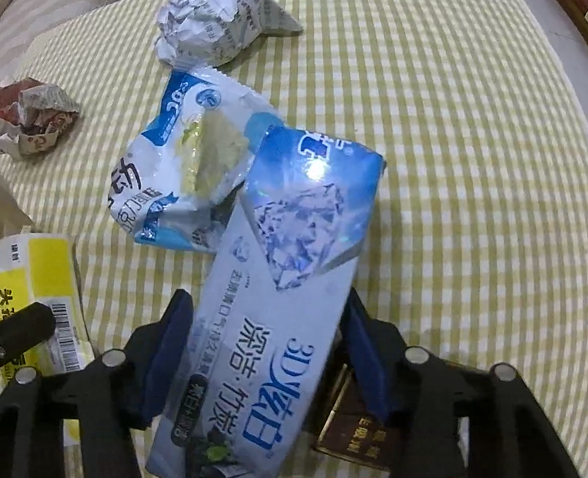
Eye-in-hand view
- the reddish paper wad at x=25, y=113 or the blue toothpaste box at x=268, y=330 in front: the blue toothpaste box
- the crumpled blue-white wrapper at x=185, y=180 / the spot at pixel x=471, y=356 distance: 5.8 in
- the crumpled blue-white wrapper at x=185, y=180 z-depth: 4.7 in
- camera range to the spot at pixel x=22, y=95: 5.2 in
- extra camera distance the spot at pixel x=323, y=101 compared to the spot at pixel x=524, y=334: 1.5 in
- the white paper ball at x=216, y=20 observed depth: 5.2 in
